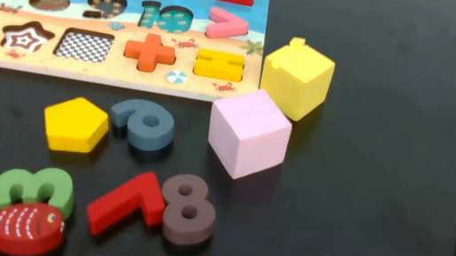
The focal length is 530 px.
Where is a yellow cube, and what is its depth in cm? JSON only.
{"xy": [297, 72], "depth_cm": 31.0}
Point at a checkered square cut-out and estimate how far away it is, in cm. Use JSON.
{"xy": [80, 45], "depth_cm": 33.2}
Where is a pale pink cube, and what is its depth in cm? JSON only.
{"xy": [251, 129], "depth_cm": 26.8}
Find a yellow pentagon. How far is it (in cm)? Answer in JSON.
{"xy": [75, 124], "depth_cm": 27.1}
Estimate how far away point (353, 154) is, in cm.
30.8
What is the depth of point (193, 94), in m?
0.316
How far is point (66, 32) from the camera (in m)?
0.341
